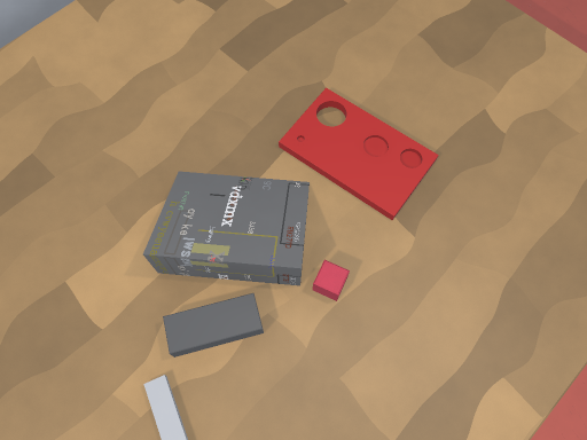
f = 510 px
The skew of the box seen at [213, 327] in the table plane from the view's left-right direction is 15°.
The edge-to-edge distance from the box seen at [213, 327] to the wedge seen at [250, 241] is 17 mm.
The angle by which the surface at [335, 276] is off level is 0°.
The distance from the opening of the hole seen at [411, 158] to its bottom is 6 mm.
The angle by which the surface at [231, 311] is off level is 0°.
